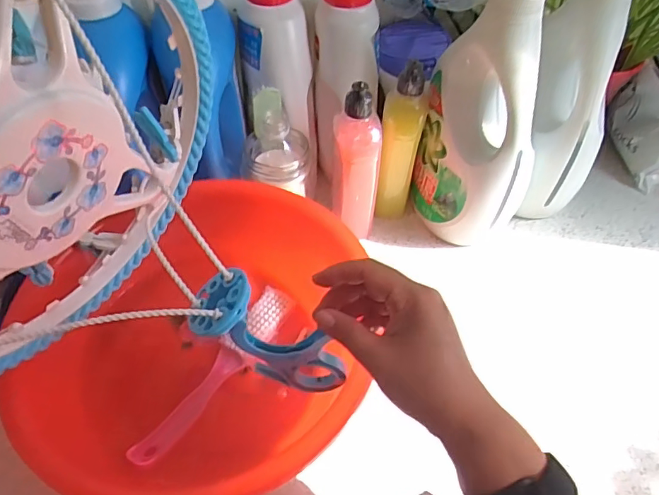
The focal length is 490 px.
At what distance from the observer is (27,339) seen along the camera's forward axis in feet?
1.353

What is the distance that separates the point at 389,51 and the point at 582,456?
0.543 metres

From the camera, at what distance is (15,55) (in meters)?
0.298

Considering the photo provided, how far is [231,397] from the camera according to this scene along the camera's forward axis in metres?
0.510

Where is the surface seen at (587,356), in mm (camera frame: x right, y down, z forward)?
(293, 124, 562)

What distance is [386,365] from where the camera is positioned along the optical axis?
12.41 inches

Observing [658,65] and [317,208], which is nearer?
[317,208]

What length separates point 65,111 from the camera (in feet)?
1.034

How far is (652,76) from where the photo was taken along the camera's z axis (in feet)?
2.247

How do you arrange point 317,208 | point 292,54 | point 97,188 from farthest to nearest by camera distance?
point 292,54, point 317,208, point 97,188

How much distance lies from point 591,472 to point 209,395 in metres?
0.394

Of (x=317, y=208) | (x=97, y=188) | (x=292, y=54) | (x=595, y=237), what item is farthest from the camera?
(x=595, y=237)

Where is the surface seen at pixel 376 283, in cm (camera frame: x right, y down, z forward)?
(3.1, 2.4, 32.6)

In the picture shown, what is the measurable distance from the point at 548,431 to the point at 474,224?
246 millimetres

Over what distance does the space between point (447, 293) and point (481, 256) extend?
64mm

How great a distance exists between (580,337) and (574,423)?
0.327 ft

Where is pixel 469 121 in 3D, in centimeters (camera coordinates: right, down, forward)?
(15.5, -14.0, 54.7)

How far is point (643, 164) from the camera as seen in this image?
711mm

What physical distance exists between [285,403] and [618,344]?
38.1 cm

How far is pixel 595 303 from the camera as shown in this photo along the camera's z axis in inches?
23.79

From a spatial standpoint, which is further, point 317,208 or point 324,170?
point 324,170

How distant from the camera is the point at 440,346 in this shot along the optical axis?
12.18 inches

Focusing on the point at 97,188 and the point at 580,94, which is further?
the point at 580,94
